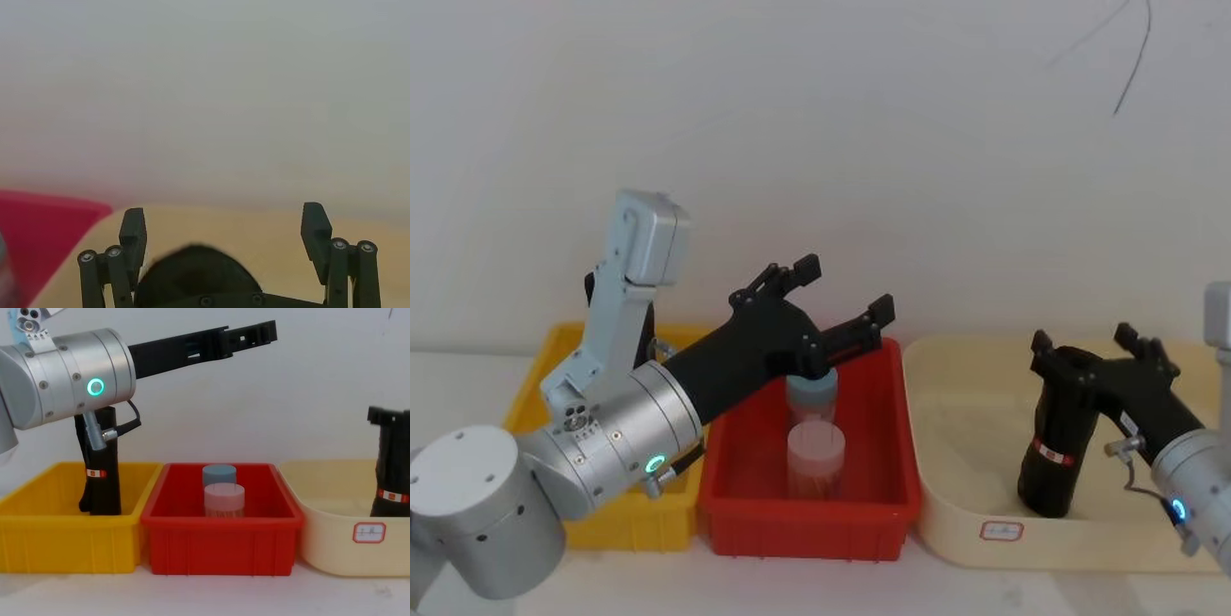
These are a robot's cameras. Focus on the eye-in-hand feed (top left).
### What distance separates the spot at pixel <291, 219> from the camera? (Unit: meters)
Depth: 0.311 m.

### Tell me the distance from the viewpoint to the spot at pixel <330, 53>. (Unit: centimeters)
Roughly 26.3 cm.

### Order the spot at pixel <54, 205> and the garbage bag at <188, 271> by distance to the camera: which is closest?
The garbage bag at <188, 271> is closer to the camera.

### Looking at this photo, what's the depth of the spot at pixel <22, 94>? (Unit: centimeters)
About 37.0 cm.

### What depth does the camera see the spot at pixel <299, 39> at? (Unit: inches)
Estimated at 10.4 in.

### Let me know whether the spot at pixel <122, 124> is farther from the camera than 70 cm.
No

